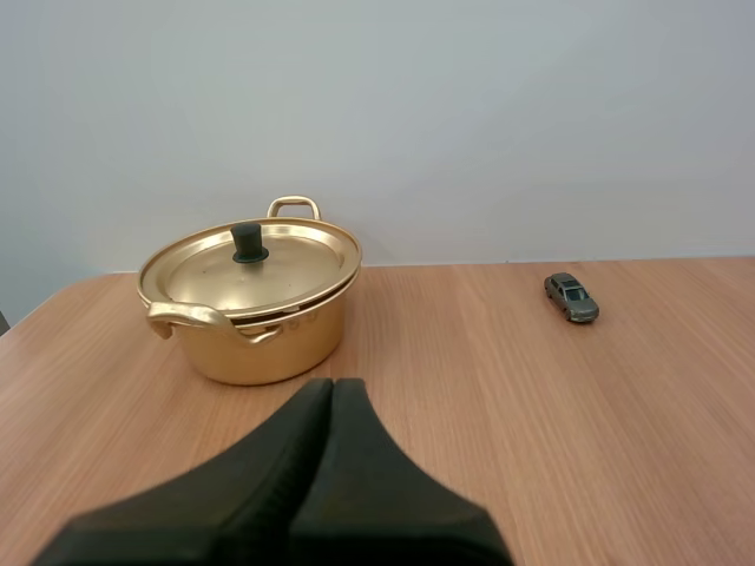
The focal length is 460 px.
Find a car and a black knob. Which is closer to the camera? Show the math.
Car: at (568, 294), depth ≈ 40.9 cm
Black knob: at (248, 235), depth ≈ 34.2 cm
Depths: 34.2 < 40.9
Closer to the camera: black knob
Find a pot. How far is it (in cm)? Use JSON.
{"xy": [250, 294], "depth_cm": 31.4}
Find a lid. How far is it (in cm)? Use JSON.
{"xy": [274, 264], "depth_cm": 34.8}
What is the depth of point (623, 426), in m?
0.29
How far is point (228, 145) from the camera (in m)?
0.45
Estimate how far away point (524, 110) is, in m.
0.43
